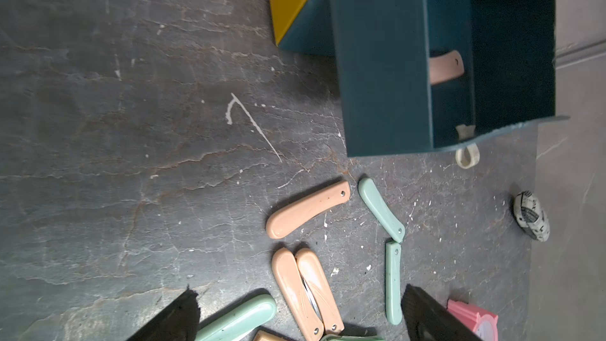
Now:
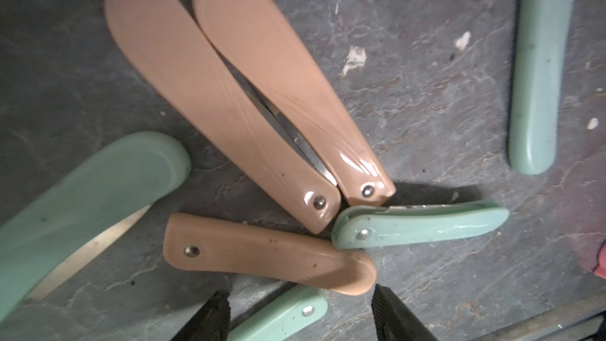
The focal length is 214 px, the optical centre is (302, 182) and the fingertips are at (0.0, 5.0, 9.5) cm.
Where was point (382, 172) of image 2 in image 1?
[340, 319]
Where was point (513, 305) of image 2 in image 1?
out of view
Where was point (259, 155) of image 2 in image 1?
[301, 309]
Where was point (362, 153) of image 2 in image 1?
[334, 310]
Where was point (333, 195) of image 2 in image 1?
[321, 328]
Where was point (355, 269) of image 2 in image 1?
out of view
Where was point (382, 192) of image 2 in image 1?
[339, 328]
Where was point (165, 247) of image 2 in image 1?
out of view
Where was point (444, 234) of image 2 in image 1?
out of view
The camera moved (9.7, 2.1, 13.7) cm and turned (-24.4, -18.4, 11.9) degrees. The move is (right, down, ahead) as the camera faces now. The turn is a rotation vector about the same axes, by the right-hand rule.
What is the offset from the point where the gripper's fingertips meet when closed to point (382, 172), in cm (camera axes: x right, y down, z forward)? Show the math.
Match in image 1: (340, 319)
Lens distortion: small
Without the rotation = (340, 319) rotated by (24.4, 18.4, -11.9) degrees = (425, 205)
Shift in x = 425 − 382 = 43 px
Pixels from centre = 425 − 302 = 123 px
Depth = (focal length × move right − pixels from centre × move ahead) / shift = (214 × 9.7 − 123 × 13.7) / 43 = (2075.8 − 1685.1) / 43 = 390.7 / 43 = 9.1 cm
Right of the camera = (x − centre x) × depth / focal length = (382 − 302) × 9.1 / 214 = 3.4 cm
Down from the camera = (y − centre y) × depth / focal length = (172 − 182) × 9.1 / 214 = -0.4 cm
From the fingertips = (right, down, depth) − fingertips = (3.4, -0.4, 9.1) − (0.0, 5.0, 9.5) = (3.4, -5.4, -0.4) cm
If I closed now, would that point be between the fingertips? no
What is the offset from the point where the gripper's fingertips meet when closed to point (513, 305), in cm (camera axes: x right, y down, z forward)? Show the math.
Match in image 1: out of view, so can't triangulate
Depth by eye ≈ 16.7 cm
Right of the camera ≈ 16.5 cm
Down from the camera ≈ 9.0 cm
From the fingertips = (right, down, depth) − fingertips = (16.5, 9.0, 16.7) − (0.0, 5.0, 9.5) = (16.5, 4.0, 7.2) cm
If I closed now, would that point be between the fingertips? no
